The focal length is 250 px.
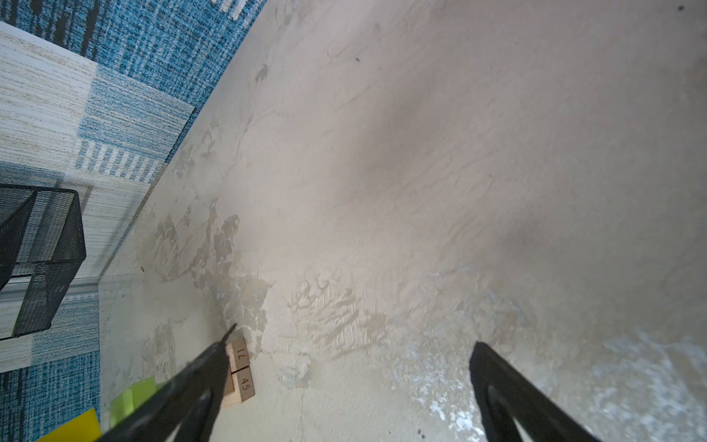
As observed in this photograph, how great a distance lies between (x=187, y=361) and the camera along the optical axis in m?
0.33

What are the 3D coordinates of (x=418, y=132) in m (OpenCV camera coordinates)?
(0.046, -0.053, 0.165)

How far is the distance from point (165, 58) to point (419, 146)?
1.196 feet

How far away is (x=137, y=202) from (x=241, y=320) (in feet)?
1.39

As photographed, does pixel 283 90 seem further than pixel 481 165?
Yes

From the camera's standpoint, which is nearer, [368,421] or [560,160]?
[560,160]

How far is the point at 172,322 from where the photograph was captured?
363 mm

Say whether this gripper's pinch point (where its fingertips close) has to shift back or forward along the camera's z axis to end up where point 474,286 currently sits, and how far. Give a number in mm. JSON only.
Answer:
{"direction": "forward", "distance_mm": 45}

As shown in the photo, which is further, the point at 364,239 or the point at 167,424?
the point at 364,239

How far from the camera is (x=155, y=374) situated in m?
0.39

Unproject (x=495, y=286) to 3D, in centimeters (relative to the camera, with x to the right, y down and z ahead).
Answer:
(7.8, 3.4, 13.3)

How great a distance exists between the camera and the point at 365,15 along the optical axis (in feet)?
0.65

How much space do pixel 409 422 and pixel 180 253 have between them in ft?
1.18

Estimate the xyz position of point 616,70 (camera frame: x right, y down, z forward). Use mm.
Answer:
(121, -62, 112)

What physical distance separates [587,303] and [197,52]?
456 millimetres

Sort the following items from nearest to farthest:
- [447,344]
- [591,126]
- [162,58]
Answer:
[591,126]
[447,344]
[162,58]

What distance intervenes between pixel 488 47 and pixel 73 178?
0.61 m

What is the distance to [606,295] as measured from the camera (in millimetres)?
109

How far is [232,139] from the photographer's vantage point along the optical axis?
30.1 centimetres

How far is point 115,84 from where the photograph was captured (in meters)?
0.33

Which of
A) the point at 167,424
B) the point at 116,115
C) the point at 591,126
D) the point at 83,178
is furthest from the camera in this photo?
the point at 83,178

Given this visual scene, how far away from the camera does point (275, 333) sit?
0.758ft

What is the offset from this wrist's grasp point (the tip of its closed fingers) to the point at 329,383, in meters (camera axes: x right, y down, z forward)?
(-0.014, 0.069, 0.097)

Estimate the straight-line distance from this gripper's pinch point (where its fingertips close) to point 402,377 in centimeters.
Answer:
8.6

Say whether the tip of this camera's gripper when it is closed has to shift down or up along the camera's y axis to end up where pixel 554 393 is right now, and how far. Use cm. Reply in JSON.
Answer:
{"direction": "down", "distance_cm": 2.7}

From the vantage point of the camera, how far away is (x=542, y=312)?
0.397ft

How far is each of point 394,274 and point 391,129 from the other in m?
0.09
